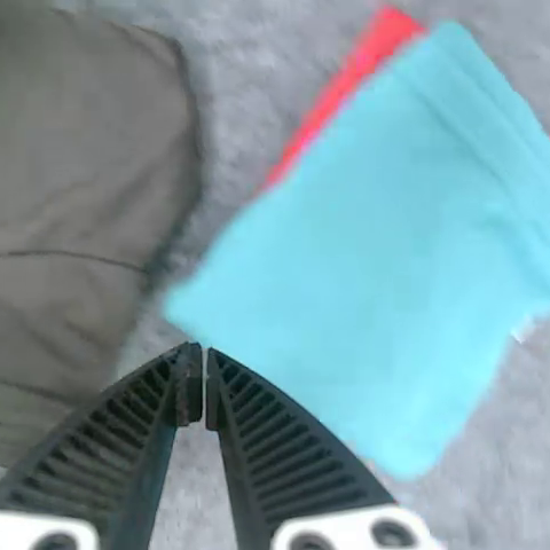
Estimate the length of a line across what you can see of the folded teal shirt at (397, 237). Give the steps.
Actual size: about 13.7 cm
Opposite edges: (285, 151), (522, 332)
Size in pixels = sqrt((522 - 285)^2 + (332 - 151)^2) = 298 px
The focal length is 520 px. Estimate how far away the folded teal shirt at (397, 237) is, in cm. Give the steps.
Depth = focal length * actual size / size in pixels = 520 * 13.7 / 298 = 23.9 cm
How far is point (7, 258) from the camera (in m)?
0.24
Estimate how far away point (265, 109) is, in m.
0.24
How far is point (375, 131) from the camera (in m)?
0.21
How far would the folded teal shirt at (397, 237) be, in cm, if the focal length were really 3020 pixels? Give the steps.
Depth = focal length * actual size / size in pixels = 3020 * 13.7 / 298 = 138.8 cm
